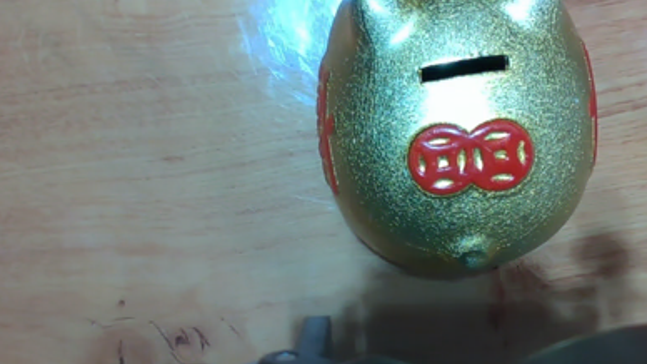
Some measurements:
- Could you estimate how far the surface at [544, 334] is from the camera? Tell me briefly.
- Approximately 17.0 in.
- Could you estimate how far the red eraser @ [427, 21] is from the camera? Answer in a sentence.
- I don't see a red eraser.
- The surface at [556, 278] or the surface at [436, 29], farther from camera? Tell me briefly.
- Farther: the surface at [556, 278]
